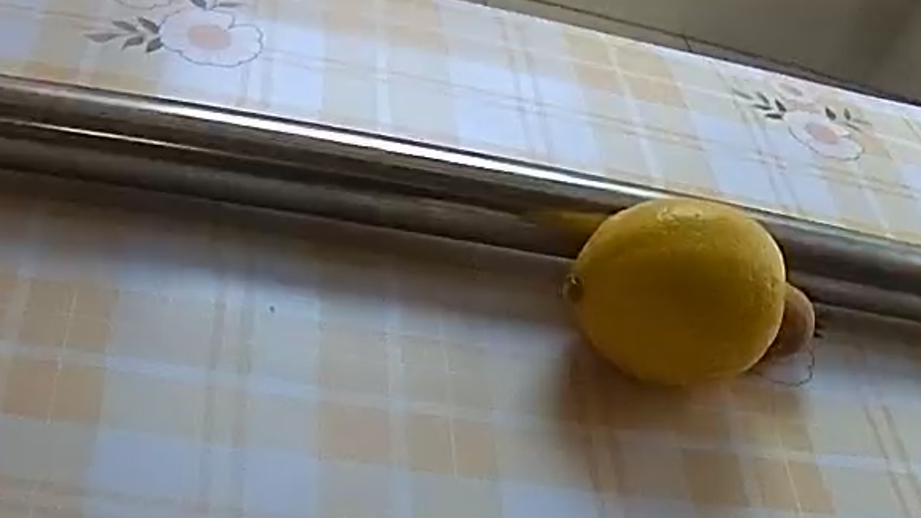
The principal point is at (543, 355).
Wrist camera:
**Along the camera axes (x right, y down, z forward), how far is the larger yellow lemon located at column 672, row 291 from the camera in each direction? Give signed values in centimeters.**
[4.4, -1.4, 32.5]

